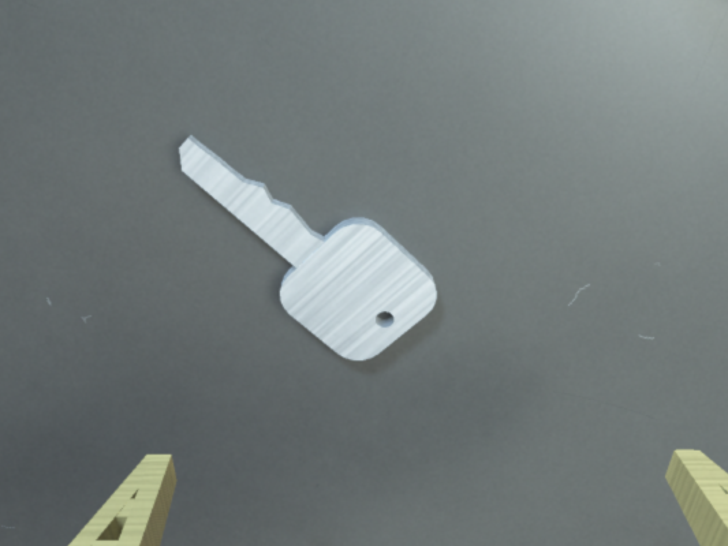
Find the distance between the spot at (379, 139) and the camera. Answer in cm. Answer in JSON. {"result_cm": 11.9}
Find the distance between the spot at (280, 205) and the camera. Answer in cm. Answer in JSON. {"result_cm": 12.2}
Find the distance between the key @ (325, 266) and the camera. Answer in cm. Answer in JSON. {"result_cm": 12.7}
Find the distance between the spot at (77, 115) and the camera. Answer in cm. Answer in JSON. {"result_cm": 11.6}
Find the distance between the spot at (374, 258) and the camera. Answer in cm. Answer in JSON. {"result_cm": 12.6}
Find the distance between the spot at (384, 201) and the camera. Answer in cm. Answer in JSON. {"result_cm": 12.4}
